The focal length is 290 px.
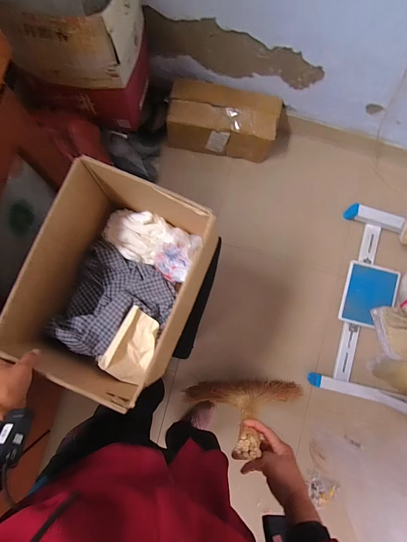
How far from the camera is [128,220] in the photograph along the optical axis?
684mm

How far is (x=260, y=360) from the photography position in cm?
122.1

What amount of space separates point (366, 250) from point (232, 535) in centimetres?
127.6

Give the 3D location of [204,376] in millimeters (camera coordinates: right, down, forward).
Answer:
(2, 456, 1177)

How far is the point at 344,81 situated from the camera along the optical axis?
3.525 ft

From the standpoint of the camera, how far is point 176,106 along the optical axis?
1183 mm

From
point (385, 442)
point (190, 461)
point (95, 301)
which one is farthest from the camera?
point (385, 442)

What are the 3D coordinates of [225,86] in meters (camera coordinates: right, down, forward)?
(0.086, -0.719, 1.237)

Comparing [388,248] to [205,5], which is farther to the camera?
[388,248]

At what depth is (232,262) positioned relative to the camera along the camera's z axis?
48.63 inches

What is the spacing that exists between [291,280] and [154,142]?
0.880 m

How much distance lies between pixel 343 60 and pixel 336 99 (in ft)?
0.465

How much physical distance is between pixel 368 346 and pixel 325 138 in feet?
2.981

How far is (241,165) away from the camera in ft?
4.318

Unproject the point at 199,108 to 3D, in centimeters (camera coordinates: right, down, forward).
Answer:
(-1.9, -61.4, 118.7)

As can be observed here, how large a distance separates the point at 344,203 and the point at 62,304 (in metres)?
1.203

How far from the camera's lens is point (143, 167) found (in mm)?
1254

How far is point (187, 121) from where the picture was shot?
1175 mm

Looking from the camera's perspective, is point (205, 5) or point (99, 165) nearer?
point (99, 165)

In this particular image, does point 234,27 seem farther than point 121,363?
Yes

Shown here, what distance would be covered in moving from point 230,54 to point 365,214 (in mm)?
805

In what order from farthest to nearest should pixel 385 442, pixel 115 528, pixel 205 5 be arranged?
pixel 205 5 → pixel 385 442 → pixel 115 528

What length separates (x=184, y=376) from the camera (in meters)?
1.165
